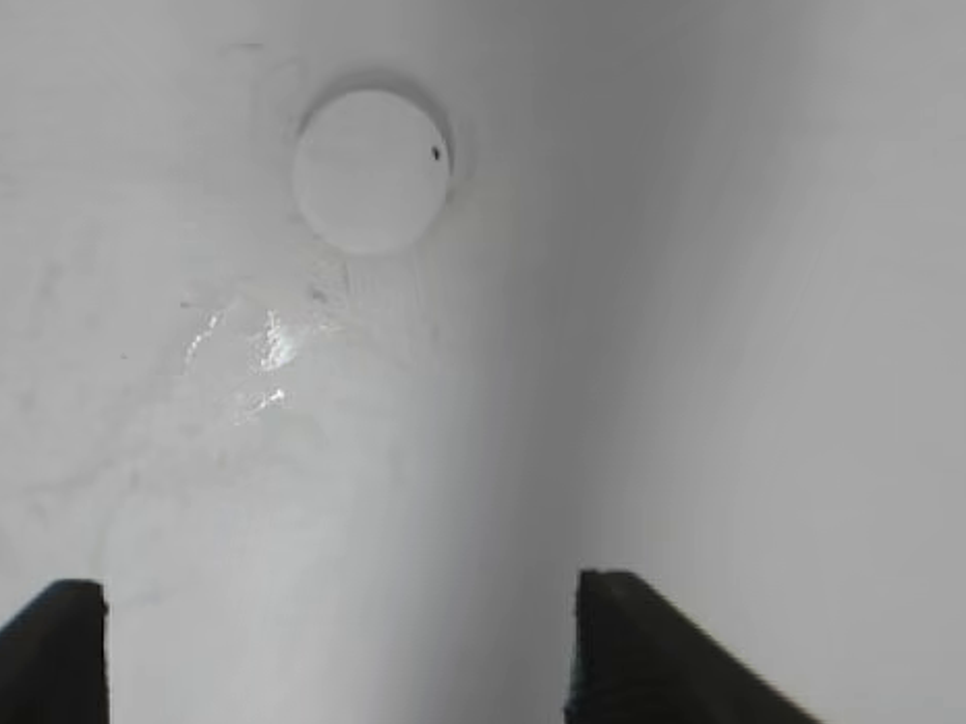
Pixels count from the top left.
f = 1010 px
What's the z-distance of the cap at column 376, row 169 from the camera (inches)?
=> 9.9
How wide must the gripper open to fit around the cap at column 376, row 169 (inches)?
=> 1.6
